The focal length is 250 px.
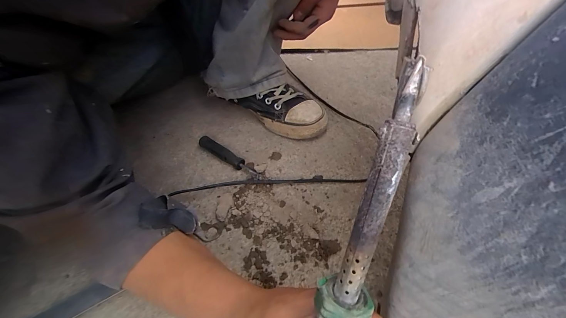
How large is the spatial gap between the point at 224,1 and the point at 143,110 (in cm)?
26.1

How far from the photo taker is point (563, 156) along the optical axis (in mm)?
73

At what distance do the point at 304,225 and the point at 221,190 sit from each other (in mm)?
136

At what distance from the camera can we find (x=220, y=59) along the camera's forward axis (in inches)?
15.49

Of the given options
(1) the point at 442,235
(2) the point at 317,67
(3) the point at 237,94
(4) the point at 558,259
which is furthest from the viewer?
(2) the point at 317,67

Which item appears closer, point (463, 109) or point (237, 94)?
point (463, 109)

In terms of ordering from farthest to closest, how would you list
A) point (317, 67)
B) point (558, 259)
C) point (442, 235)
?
point (317, 67)
point (442, 235)
point (558, 259)

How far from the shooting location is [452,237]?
0.102 metres

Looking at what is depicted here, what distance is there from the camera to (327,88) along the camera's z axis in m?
0.536

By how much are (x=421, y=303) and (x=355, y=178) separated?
25.7cm

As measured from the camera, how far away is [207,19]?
42.7cm

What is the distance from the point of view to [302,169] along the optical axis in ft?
1.270

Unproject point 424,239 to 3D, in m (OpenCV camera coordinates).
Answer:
(0.065, 0.037, 0.113)

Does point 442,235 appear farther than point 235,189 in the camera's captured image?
No

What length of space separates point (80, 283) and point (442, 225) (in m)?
0.384

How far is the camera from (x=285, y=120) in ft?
1.370

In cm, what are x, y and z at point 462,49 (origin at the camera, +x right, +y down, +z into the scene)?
(6.4, -3.9, 8.9)

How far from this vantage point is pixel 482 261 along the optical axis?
95 mm

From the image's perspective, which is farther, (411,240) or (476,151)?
(411,240)

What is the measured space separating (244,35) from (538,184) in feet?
1.133

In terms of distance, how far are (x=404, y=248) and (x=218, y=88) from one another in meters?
0.400

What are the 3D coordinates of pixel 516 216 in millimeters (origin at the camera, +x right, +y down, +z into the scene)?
(79, 19, 83)

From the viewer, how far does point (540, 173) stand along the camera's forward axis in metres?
0.077
